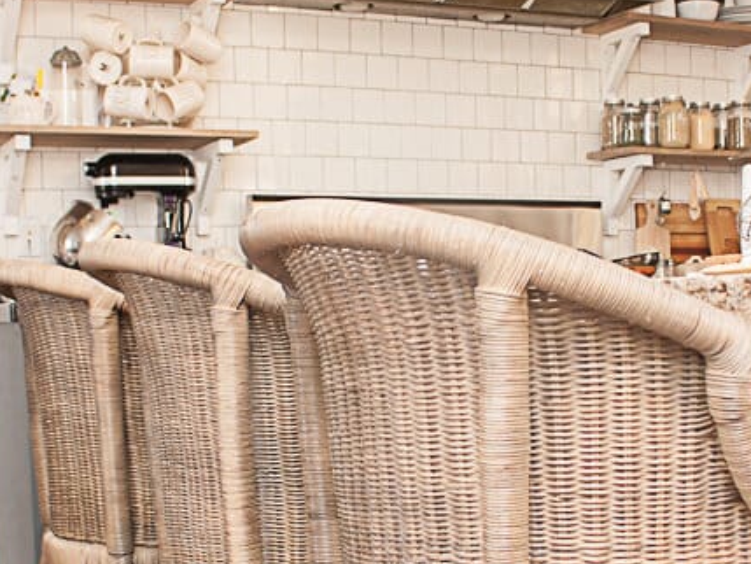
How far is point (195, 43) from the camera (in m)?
4.703
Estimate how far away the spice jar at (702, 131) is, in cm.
541.2
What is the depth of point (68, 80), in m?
4.504
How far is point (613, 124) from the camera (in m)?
5.422
